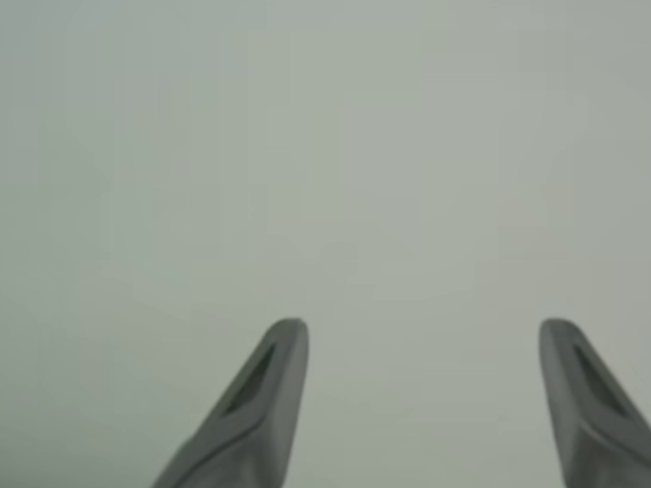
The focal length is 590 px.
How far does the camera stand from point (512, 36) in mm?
503

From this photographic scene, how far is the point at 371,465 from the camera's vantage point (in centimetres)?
55.8

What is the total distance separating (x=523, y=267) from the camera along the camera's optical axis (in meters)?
0.507

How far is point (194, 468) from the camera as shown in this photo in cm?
7.5

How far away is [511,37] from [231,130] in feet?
0.876

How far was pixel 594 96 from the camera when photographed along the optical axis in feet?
1.586

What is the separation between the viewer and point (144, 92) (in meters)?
0.609

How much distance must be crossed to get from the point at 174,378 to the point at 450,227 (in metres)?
0.317

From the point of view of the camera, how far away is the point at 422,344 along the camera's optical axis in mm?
538

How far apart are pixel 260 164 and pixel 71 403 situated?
1.075ft

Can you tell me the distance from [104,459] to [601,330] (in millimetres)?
524

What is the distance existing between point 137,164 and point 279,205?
15.0cm

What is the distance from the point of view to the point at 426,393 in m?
0.539

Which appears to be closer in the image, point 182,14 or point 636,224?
point 636,224

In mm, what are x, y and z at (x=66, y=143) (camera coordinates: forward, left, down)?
(637, 252, -98)

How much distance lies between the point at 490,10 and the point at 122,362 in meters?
0.490

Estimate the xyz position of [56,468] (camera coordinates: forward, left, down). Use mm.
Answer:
(661, 288, 243)

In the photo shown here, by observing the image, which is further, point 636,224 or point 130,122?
point 130,122

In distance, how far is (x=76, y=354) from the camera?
25.43 inches

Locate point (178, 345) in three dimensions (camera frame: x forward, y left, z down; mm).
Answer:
(611, 145, 103)

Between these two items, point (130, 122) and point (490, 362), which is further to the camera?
point (130, 122)
